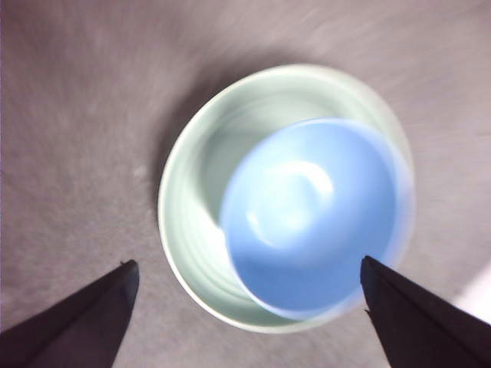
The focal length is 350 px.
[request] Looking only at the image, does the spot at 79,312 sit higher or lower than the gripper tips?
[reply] The spot at 79,312 is lower in the image.
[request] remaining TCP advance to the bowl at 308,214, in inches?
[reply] Still 6.3 inches.
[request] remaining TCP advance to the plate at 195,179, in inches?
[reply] Still 5.4 inches.
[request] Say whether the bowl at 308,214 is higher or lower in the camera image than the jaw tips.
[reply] In the camera image, the bowl at 308,214 appears higher than the jaw tips.
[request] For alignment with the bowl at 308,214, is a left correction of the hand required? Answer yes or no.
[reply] No
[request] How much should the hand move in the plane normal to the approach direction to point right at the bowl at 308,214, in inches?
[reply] The gripper should go 1.8 inches to the right and 2.2 inches down.
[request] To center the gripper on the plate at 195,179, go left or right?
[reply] Left!
